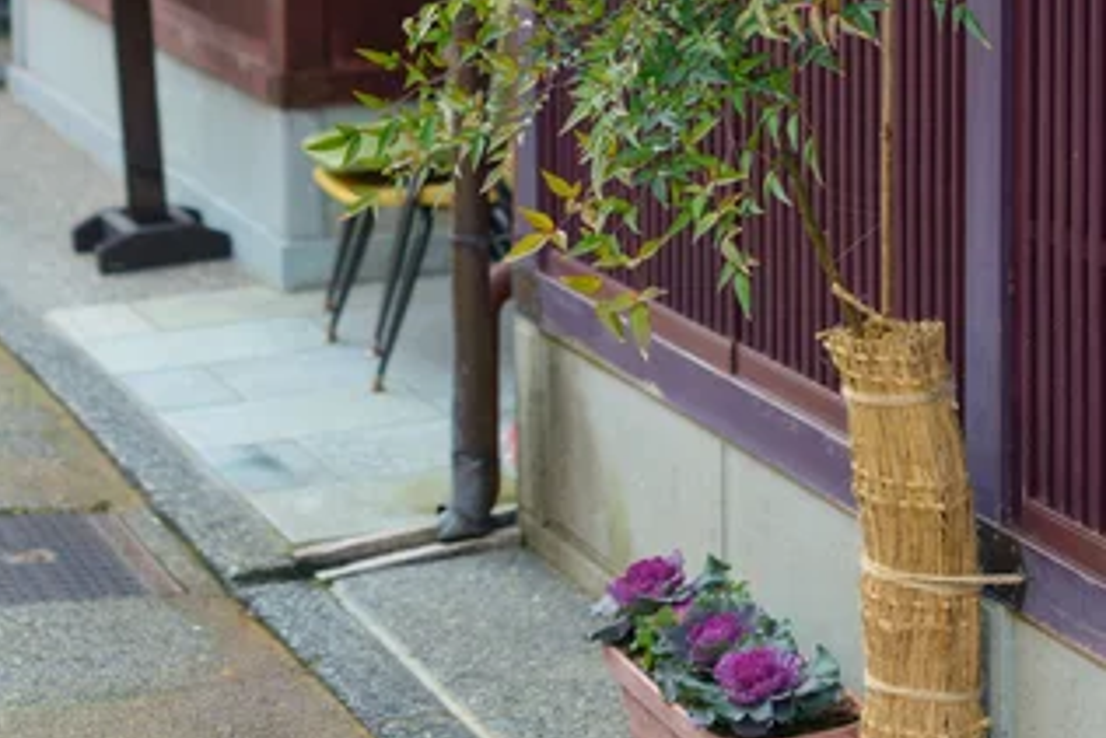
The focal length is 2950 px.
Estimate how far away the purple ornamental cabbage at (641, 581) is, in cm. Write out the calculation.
Edges: (605, 592), (687, 581)
Actual size: about 20.1 cm
Size in pixels = sqrt((687 - 605)^2 + (592 - 581)^2) = 83 px
Distance = focal length * actual size / size in pixels = 2950 * 20.1 / 83 = 714.4 cm
